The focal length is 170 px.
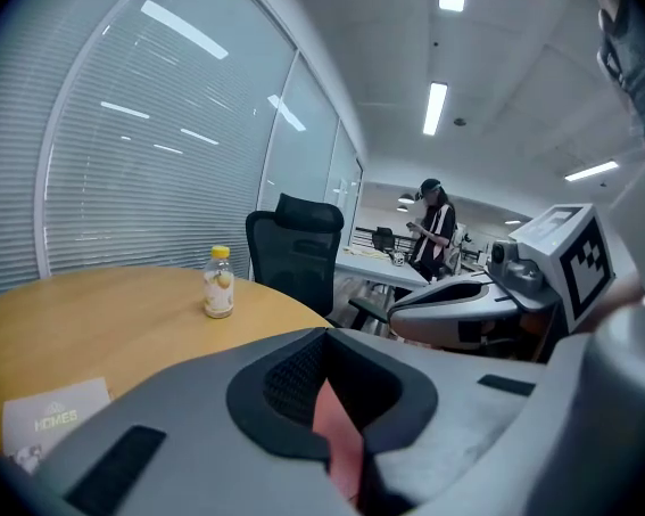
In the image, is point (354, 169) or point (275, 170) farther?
point (354, 169)

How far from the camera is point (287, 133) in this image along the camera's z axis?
1152 millimetres

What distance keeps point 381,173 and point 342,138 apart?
68.05 inches

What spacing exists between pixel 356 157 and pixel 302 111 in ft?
6.818

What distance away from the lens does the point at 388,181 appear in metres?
3.532

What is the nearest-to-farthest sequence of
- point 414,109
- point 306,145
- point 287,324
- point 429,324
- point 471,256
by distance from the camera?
point 429,324, point 287,324, point 306,145, point 414,109, point 471,256

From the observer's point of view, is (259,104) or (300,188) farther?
(300,188)

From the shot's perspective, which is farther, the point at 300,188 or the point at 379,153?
the point at 379,153

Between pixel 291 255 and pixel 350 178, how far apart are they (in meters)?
2.673

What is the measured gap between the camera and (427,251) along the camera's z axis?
4.600 ft

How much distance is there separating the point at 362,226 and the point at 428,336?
452.7 centimetres

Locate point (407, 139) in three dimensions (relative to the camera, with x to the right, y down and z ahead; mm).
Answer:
(1895, -2605, 3077)

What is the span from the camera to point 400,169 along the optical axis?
11.030ft

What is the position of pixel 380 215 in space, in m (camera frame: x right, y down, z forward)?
(1.515, -1.091, 4.267)

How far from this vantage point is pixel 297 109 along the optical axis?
3.768 ft

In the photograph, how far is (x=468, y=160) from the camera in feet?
8.982

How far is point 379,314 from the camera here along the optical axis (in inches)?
30.65

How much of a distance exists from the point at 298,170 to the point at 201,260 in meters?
1.108

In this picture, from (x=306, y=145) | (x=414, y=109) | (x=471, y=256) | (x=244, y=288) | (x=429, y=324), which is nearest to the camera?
(x=429, y=324)

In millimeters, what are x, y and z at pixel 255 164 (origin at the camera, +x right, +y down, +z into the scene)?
(-440, -602, 988)

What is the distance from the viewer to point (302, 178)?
152.9 cm

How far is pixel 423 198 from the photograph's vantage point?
1.428 m

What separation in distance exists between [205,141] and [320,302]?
1.032 meters
